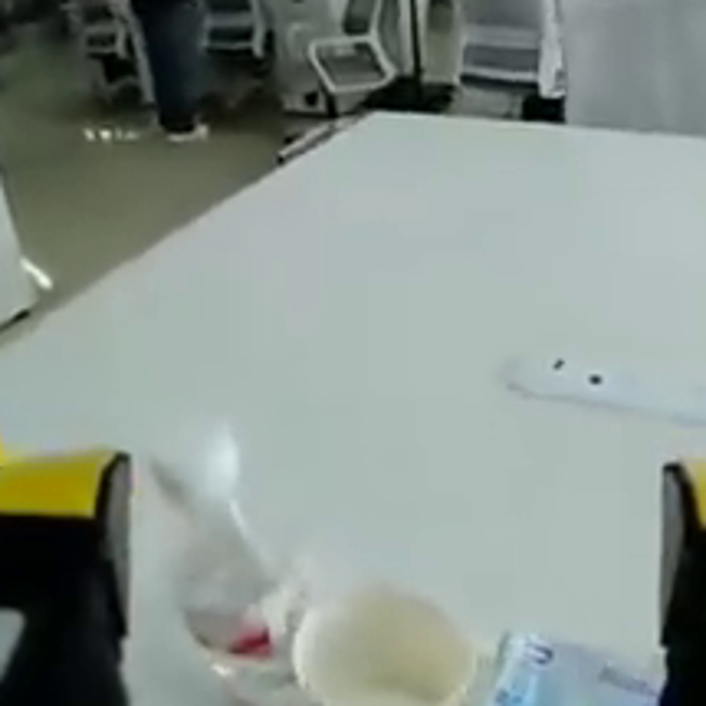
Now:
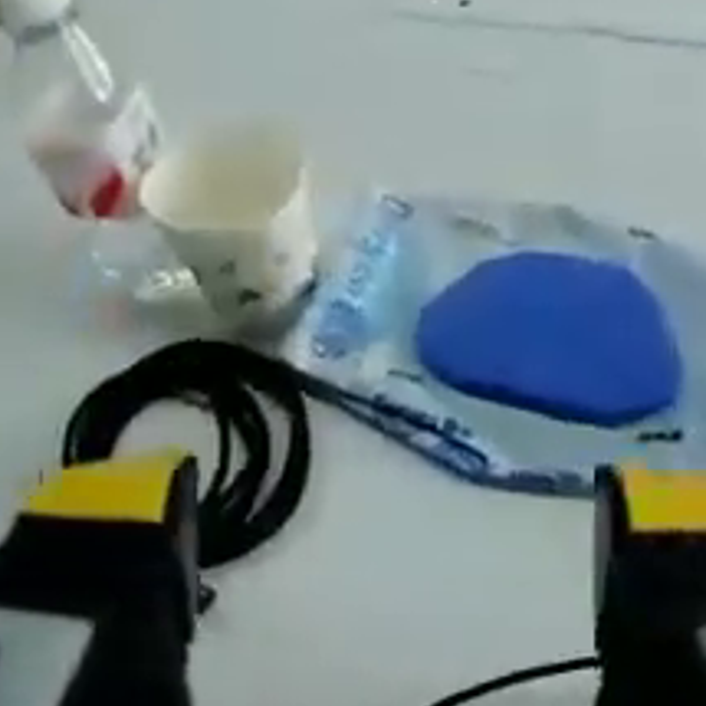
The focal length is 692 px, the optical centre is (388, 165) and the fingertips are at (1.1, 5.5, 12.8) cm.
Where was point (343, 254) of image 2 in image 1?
out of view
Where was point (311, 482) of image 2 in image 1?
out of view
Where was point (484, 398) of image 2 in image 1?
out of view
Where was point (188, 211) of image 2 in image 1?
[343, 692]
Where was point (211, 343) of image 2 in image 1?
out of view
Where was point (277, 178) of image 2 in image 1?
[437, 676]
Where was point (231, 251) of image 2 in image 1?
out of view
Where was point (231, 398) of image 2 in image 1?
out of view
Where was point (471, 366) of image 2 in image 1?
out of view
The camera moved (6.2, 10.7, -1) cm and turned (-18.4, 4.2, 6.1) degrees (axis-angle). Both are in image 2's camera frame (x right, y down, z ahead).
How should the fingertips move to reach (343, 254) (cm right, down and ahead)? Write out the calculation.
Match in image 1: out of view, so can't triangulate
Depth by eye ≈ 30.6 cm
Right of the camera = (x - centre x) * depth / focal length = (343 - 388) * 30.6 / 692 = -2.0 cm
Down from the camera = (y - centre y) * depth / focal length = (254 - 165) * 30.6 / 692 = 3.9 cm
Offset = (right, down, depth) - fingertips = (-2.0, 3.9, 30.6) - (1.1, 5.5, 12.8) = (-3.1, -1.6, 17.8) cm
Is that point where the fingertips would close? no
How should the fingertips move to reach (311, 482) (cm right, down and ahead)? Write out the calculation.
Match in image 1: out of view, so can't triangulate
Depth by eye ≈ 25.2 cm
Right of the camera ≈ -3.0 cm
Down from the camera ≈ 12.5 cm
Offset = (right, down, depth) - fingertips = (-3.0, 12.5, 25.2) - (1.1, 5.5, 12.8) = (-4.1, 7.0, 12.4) cm
Is that point where the fingertips would close? no
